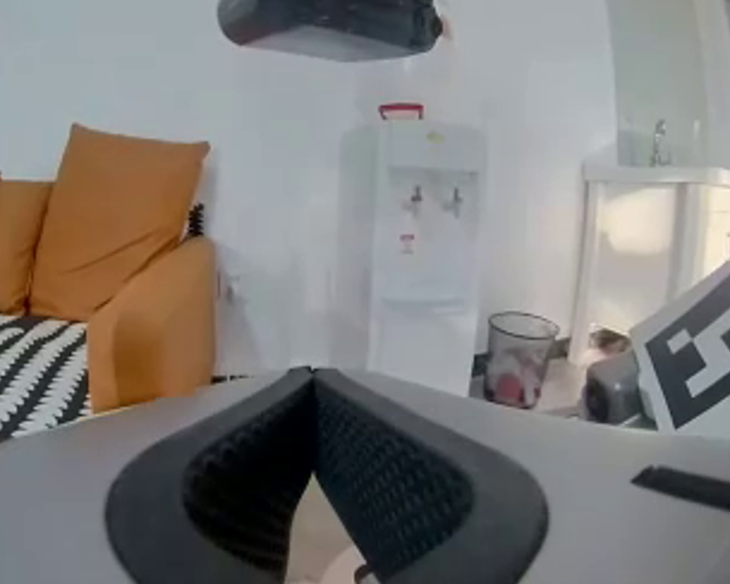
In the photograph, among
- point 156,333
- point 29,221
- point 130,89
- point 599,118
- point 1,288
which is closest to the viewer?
point 156,333

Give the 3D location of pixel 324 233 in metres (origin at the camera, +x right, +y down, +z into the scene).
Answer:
(-0.129, -0.185, 1.141)

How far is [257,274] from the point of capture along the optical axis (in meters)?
1.11

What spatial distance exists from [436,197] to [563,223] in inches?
34.99

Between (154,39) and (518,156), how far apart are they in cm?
135.9

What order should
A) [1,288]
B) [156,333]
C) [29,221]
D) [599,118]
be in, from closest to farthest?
1. [156,333]
2. [1,288]
3. [29,221]
4. [599,118]

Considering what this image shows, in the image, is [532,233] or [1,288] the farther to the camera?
[532,233]

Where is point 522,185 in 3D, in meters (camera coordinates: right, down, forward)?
(0.628, -0.391, 1.343)

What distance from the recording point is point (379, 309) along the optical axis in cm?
94.4

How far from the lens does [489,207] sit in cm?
131.5

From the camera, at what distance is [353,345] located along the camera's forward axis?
110.0 centimetres

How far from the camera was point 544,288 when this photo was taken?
1.52 m

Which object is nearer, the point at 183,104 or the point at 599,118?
the point at 183,104

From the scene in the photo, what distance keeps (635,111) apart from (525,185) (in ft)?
3.85

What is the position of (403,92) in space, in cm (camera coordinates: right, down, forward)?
(11.5, -51.6, 85.3)

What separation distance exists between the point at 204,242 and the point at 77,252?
347mm

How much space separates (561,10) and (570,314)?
4.444 ft

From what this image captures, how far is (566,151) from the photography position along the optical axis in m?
1.38

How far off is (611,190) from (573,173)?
0.616 ft

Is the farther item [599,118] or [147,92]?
[599,118]

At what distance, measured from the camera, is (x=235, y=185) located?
1007 millimetres

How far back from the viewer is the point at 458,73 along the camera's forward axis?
112.9 centimetres

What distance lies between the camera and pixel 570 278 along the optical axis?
156.2 cm
